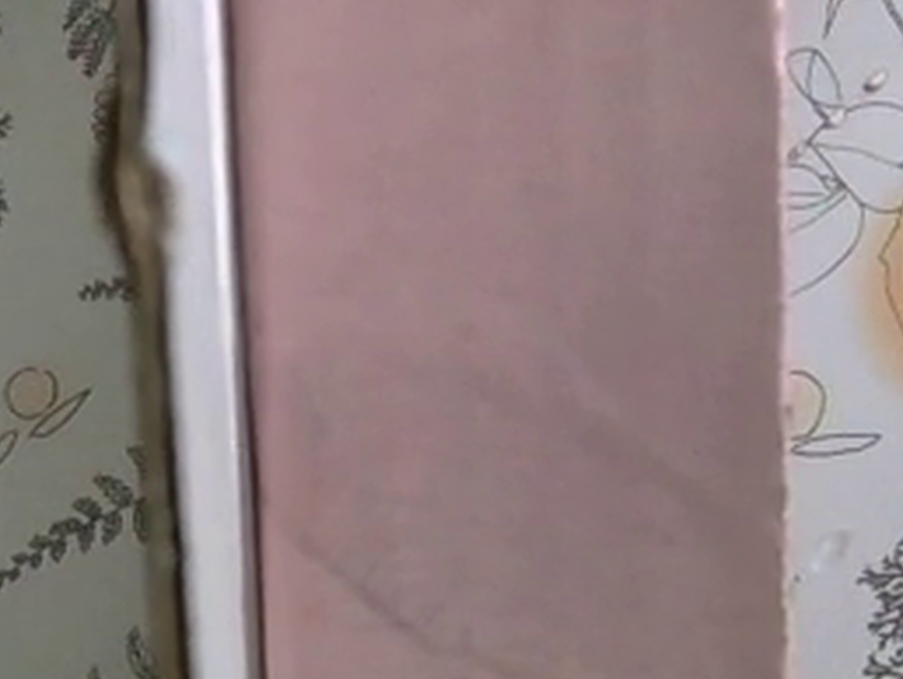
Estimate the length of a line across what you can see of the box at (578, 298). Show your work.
Real size ≈ 2.4 cm
Endpoints: (251, 306), (780, 294)
Size in the image = √((780 − 251)² + (306 − 294)²) = 529 px
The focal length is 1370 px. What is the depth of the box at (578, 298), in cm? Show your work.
Depth = focal length × real size ÷ size in the image = 1370 × 2.4 ÷ 529 = 6.2 cm
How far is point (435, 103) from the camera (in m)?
0.060
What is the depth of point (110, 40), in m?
0.196
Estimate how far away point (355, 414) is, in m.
0.061
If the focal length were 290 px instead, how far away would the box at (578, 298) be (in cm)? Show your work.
Depth = focal length × real size ÷ size in the image = 290 × 2.4 ÷ 529 = 1.3 cm
